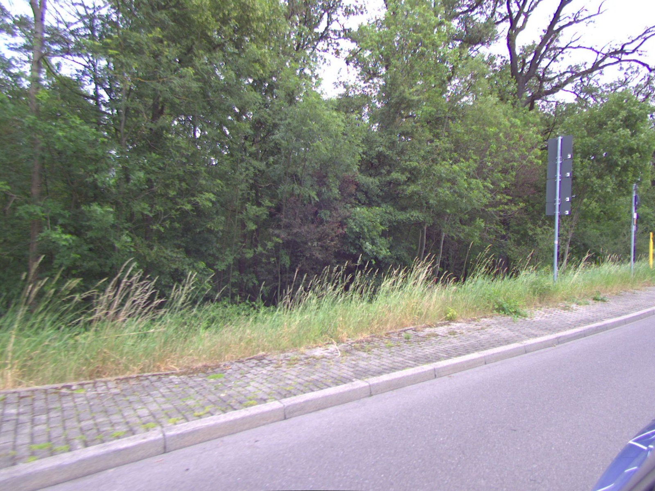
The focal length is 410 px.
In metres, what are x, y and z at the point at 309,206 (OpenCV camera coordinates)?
(-0.61, -1.28, 13.58)

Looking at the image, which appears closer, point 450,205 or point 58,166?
point 58,166

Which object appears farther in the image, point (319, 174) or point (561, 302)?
point (319, 174)

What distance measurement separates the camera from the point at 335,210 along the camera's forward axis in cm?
1249

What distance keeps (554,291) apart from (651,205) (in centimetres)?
3579

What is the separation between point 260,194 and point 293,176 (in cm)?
298

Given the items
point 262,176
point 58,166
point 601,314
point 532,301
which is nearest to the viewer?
point 601,314

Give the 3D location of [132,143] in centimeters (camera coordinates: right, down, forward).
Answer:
(-534, -269, 1097)

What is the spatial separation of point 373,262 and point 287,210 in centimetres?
398

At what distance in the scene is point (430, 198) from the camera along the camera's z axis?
1390 centimetres

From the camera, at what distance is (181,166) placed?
9.32 meters

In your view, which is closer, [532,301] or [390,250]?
[532,301]

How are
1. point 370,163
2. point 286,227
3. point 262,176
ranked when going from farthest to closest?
point 370,163 → point 262,176 → point 286,227

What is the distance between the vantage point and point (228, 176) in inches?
529

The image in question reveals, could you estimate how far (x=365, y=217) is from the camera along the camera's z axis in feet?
42.3

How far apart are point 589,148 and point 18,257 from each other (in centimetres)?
2269

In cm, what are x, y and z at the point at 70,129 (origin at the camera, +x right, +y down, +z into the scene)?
(-519, -225, 802)

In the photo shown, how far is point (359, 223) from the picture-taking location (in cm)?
1253

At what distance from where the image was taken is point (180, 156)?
9.51 metres

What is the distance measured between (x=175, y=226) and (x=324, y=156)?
15.9 ft

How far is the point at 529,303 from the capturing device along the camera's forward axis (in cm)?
927

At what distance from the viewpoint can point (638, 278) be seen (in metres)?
14.1

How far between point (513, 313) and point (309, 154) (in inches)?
244
